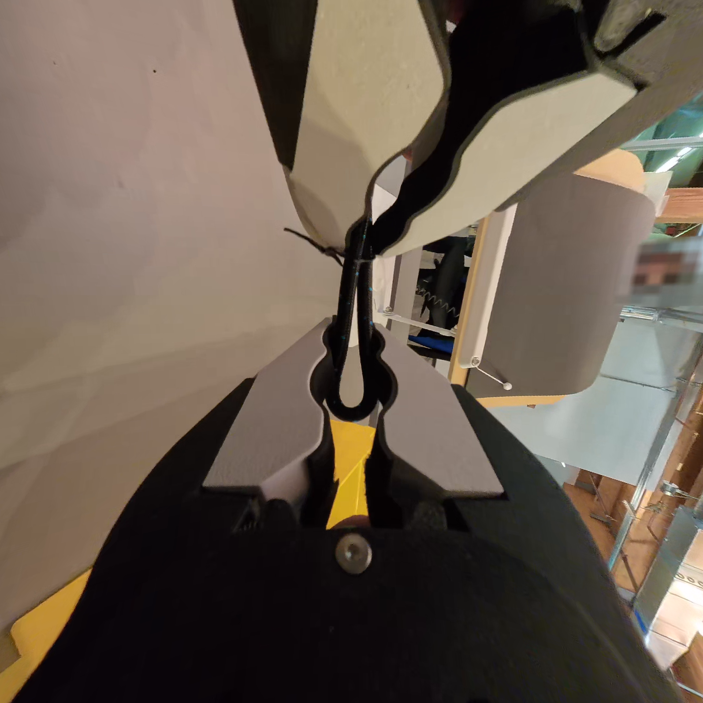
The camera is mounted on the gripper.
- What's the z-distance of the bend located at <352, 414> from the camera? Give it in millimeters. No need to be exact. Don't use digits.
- One hundred nineteen millimetres.
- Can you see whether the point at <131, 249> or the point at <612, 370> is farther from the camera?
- The point at <612, 370>.
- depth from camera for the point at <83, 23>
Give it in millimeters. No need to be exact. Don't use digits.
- One hundred thirty-four millimetres.
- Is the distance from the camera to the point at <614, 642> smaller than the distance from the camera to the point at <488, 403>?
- Yes.
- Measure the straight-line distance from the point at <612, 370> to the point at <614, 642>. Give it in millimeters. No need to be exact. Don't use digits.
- Five thousand thirty-six millimetres.
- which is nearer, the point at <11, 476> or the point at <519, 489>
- The point at <519, 489>.
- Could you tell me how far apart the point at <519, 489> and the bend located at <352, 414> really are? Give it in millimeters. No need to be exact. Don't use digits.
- Sixty-six millimetres.
